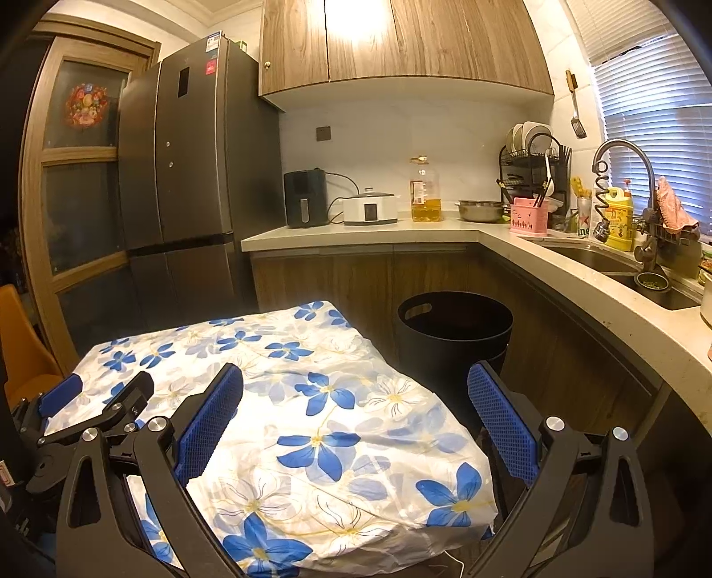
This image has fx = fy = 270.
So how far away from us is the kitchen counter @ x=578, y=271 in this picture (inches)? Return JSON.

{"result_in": 15.7}

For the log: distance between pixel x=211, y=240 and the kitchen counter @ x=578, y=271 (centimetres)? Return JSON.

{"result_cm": 118.9}

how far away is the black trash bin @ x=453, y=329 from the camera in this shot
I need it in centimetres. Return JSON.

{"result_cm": 60.3}

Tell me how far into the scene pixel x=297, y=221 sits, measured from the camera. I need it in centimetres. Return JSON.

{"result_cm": 134.1}

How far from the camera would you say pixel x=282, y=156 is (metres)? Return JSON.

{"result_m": 1.502}

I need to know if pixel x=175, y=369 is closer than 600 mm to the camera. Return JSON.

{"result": true}

